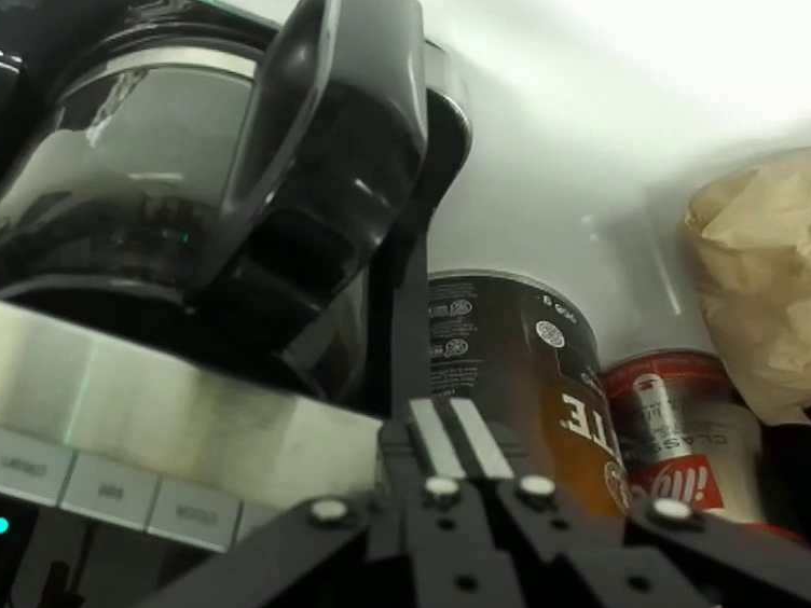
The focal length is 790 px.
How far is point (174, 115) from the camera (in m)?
0.286
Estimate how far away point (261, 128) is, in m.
0.249
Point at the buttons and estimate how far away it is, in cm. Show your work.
Pixel: (22, 464)
Edge pixels: (13, 496), (30, 437)
Size in pixels = √((30 − 13)² + (496 − 437)²) = 61 px
Physical size ≈ 1.2 cm
Distance = focal length × physical size / size in pixels = 790 × 1.2 / 61 = 15.5 cm
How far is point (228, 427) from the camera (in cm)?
17.4
